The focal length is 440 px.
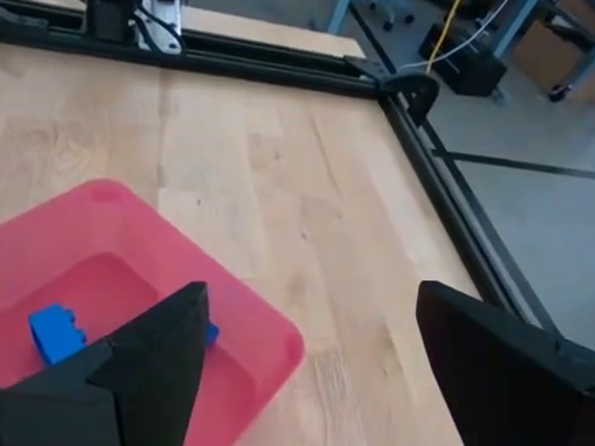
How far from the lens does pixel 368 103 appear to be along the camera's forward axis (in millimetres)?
621

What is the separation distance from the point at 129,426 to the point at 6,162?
385 millimetres

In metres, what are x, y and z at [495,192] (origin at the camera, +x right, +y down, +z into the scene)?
(0.963, -0.150, 2.217)

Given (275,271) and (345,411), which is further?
(275,271)

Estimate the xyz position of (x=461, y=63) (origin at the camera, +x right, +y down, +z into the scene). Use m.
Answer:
(1.038, -1.013, 2.874)

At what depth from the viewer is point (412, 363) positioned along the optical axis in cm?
35.4

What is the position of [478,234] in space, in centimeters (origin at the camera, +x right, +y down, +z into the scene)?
(18.3, 1.2, 46.3)

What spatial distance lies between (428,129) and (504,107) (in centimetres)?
84.1

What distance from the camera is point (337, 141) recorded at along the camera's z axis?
53.3 cm

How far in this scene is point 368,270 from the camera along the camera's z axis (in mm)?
408

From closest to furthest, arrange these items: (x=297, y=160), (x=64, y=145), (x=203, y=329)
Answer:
1. (x=203, y=329)
2. (x=64, y=145)
3. (x=297, y=160)

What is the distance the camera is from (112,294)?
311 mm

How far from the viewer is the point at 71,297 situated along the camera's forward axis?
30.0cm

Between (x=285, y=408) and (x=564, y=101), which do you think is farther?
(x=564, y=101)

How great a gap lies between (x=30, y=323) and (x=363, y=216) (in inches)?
12.21

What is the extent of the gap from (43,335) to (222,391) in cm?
11.7

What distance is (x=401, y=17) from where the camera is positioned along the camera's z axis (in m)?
3.518

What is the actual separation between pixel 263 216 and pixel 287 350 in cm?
16.9

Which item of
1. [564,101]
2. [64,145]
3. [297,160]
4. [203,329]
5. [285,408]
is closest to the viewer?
[203,329]

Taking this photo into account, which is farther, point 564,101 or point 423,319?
point 564,101

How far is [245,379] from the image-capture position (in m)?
0.302

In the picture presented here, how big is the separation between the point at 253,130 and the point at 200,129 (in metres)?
0.061

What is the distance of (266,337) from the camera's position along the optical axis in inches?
11.06
